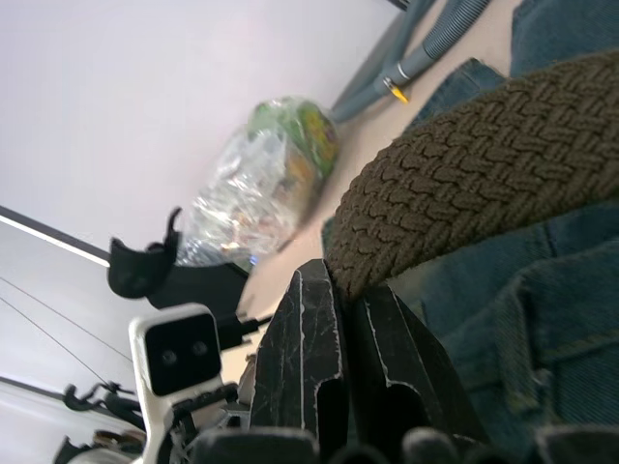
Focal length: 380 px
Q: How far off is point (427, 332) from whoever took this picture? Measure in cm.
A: 6.7 cm
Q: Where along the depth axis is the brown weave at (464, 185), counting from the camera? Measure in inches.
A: 2.7 in
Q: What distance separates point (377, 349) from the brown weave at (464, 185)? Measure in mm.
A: 33 mm
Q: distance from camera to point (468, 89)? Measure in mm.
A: 321 mm
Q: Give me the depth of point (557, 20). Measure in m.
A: 0.251 m
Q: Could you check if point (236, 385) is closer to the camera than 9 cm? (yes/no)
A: no
